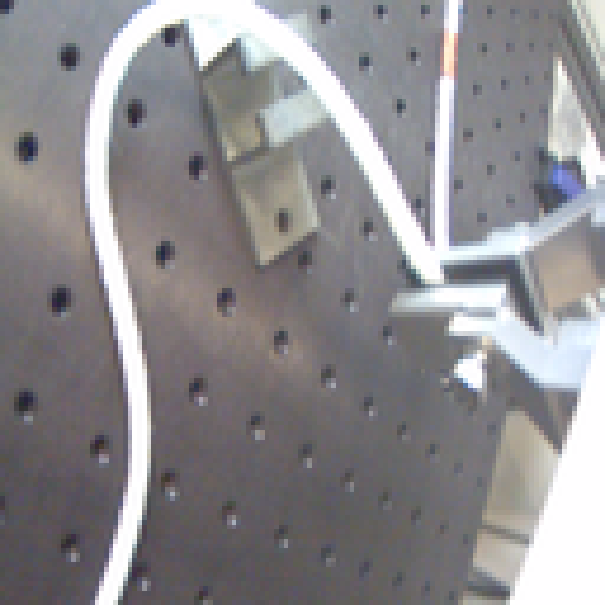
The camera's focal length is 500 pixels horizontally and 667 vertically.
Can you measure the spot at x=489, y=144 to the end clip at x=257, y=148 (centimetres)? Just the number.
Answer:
16.9
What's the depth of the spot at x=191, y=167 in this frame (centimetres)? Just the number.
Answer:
16.5
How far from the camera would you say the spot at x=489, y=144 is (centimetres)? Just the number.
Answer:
26.2
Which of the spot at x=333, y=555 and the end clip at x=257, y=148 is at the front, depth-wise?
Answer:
end clip at x=257, y=148
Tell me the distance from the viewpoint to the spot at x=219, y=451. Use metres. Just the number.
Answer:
0.161
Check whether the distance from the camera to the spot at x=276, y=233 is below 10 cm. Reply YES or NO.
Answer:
NO
